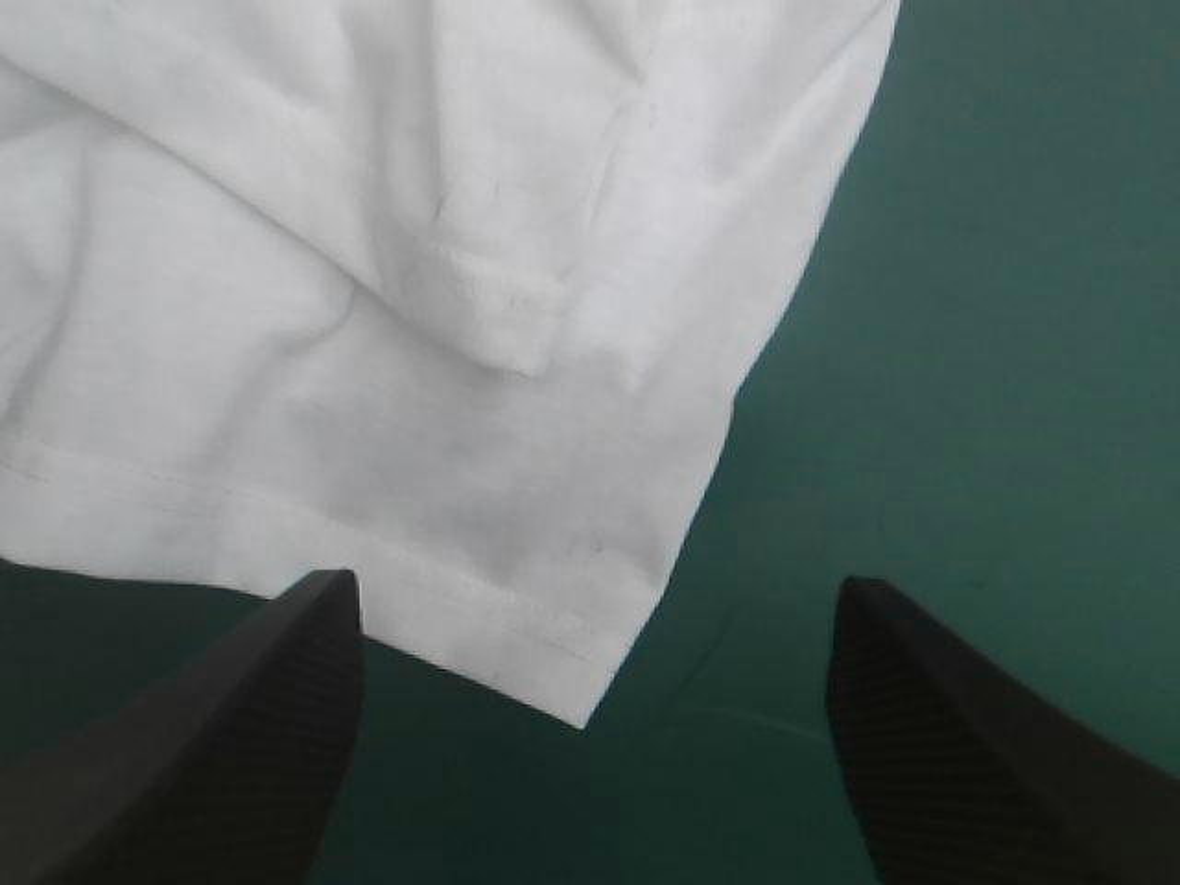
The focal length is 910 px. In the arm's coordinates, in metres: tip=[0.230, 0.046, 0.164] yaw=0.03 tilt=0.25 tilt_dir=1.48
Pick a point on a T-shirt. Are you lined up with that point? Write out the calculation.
T-shirt: pixel (395, 290)
Going straight down, the gripper lands at: (582, 501)
Offset right in the image ≈ -0.039 m
Offset up in the image ≈ 0.046 m
Image right, in the arm's axes = (cos(yaw), sin(yaw)) = (cos(0.03), sin(0.03)) = (1.000, 0.030)
Image up, in the arm's axes = (-sin(yaw), cos(yaw)) = (-0.030, 1.000)
Move = offset right × image right + offset up × image up = -0.039 × (1.000, 0.030) + 0.046 × (-0.030, 1.000) = (-0.040, 0.045) m
Goal = tip + move = (0.230, 0.046) + (-0.040, 0.045) = (0.190, 0.091) m
Length of the move = √((-0.040)² + 0.045²) = 0.060 m
Lined up (within 0.02 m)? 0.060 ≥ 0.02, so no
